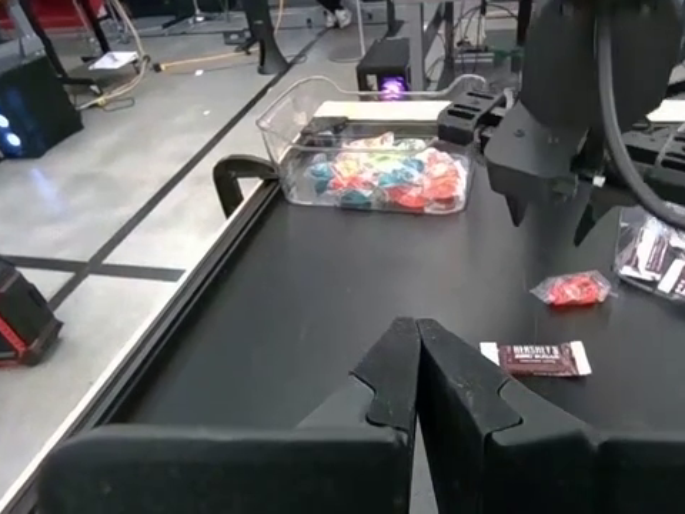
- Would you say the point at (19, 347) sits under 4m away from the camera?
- yep
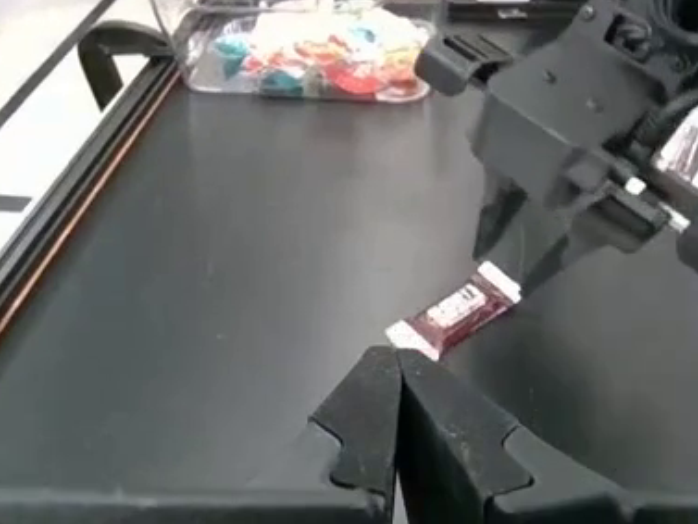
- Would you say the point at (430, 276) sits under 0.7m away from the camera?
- yep
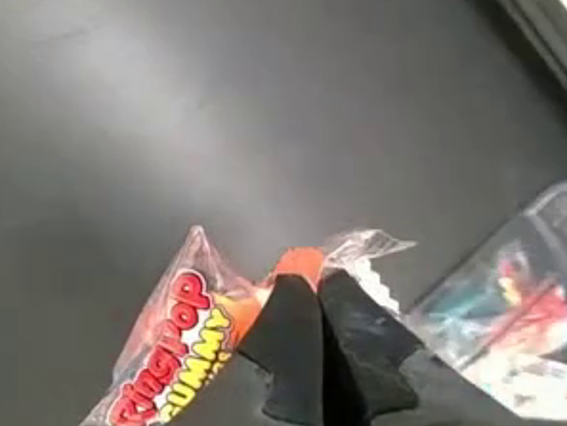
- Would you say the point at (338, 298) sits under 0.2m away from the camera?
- yep
